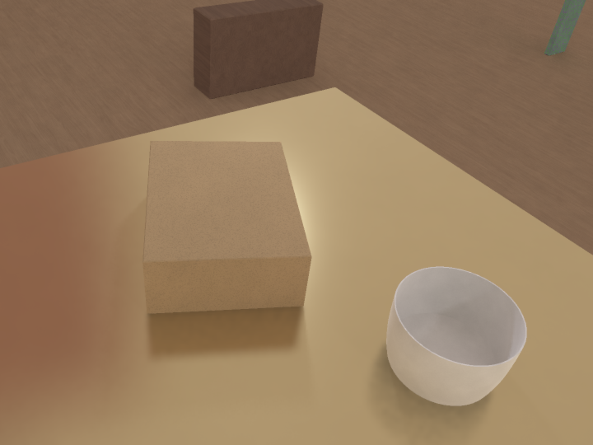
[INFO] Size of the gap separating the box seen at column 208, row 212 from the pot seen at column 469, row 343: 7.6 cm
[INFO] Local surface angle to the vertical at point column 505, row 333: 5 deg
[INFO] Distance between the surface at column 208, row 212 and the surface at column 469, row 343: 26.1 cm
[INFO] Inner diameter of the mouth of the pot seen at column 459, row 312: 10.4 cm
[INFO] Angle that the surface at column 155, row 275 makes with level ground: 90 deg
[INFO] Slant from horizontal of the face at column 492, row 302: 88 deg
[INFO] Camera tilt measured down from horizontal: 39 deg
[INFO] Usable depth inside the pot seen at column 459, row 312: 5.4 cm
